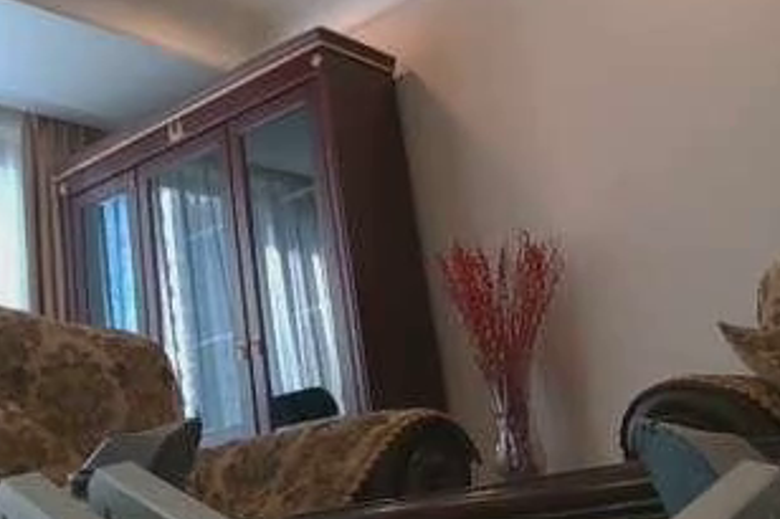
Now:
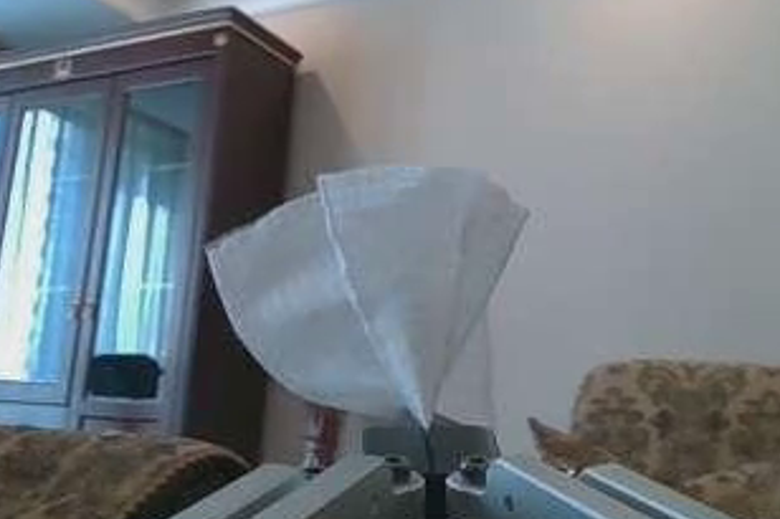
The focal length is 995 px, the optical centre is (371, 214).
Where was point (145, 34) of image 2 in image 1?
[243, 76]
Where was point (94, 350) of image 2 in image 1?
[270, 387]
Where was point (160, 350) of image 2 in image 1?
[329, 374]
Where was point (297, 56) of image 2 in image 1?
[391, 61]
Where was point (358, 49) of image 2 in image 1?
[447, 37]
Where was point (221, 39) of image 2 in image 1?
[316, 59]
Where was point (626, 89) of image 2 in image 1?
out of view
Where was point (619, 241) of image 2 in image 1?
[757, 145]
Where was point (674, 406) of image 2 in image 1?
out of view
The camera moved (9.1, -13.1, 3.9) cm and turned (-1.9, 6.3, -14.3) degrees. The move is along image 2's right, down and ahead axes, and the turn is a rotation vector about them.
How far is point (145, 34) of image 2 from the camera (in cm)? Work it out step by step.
Same point in image 1: (243, 76)
Lens distortion: small
Corrected for the turn = (243, 76) rotated by (1.9, -6.3, 14.3) degrees = (173, -2)
Shift in y = -2 − 34 = -36 px
Pixels from centre = -2 − 214 = -216 px
Depth = (focal length × move down − pixels from centre × move ahead) / shift = (995 × (-13.1) − (-216) × 3.9) / (-36) = (-13034.5 − (-842.4)) / (-36) = -12192.1 / (-36) = 338.7 cm
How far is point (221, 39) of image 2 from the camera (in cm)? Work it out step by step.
Same point in image 1: (316, 59)
Lens distortion: small
Corrected for the turn = (316, 59) rotated by (1.9, -6.3, 14.3) degrees = (251, 1)
Shift in y = 1 − 39 = -38 px
Pixels from centre = 1 − 214 = -213 px
Depth = (focal length × move down − pixels from centre × move ahead) / shift = (995 × (-13.1) − (-213) × 3.9) / (-38) = (-13034.5 − (-830.7)) / (-38) = -12203.8 / (-38) = 321.2 cm
